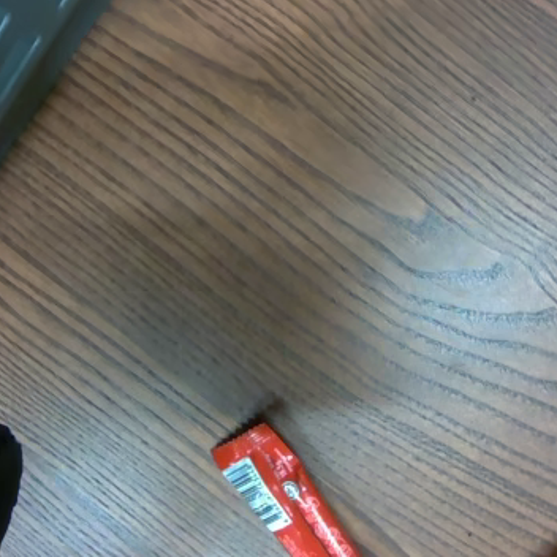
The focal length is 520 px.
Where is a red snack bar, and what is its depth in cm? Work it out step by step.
Position in the image: (257, 461)
Endpoints: (263, 520), (309, 481)
Apparent size = √((309 - 263)² + (520 - 481)²) = 60 px
Actual size ≈ 2.6 cm
Depth = focal length · actual size / apparent size = 520 · 2.6 / 60 = 22.5 cm
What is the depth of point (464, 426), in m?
0.219
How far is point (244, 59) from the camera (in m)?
0.211
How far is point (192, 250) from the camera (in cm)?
21.8
